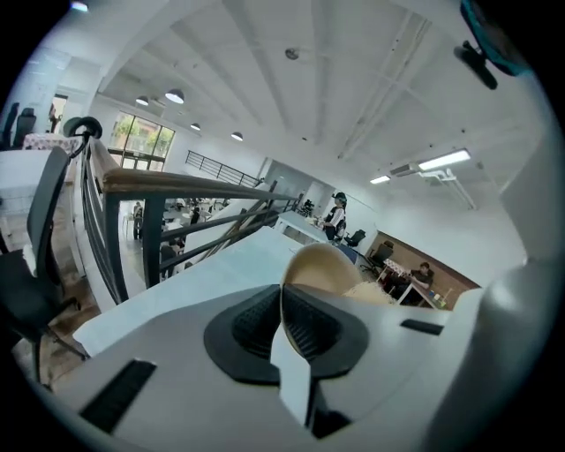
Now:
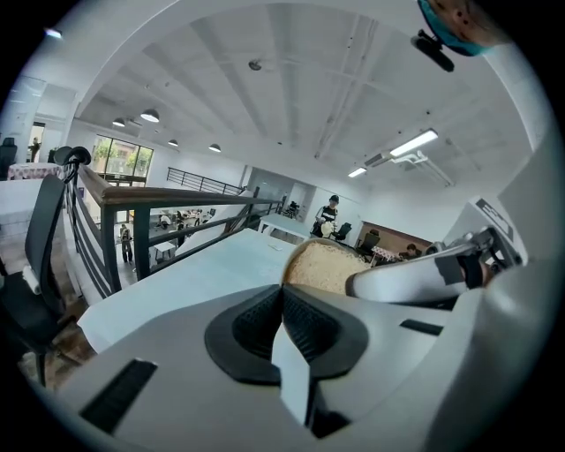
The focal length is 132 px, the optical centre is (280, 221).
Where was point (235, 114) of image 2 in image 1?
[261, 104]
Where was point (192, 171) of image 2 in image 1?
[212, 157]
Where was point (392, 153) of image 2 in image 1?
[420, 166]
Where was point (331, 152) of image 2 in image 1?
[356, 155]
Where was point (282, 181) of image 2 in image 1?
[300, 177]
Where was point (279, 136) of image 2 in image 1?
[304, 131]
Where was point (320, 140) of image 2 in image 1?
[347, 141]
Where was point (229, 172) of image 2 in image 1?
[248, 162]
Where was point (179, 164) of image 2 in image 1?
[199, 148]
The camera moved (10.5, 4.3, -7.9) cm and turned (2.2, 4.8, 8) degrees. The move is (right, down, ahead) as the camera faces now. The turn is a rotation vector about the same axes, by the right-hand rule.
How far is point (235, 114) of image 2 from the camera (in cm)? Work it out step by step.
Match in image 1: (261, 104)
Lens distortion: too large to triangulate
Estimated depth ≈ 384.8 cm
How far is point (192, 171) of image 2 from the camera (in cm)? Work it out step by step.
Match in image 1: (212, 157)
Lens distortion: too large to triangulate
Estimated depth ≈ 551.6 cm
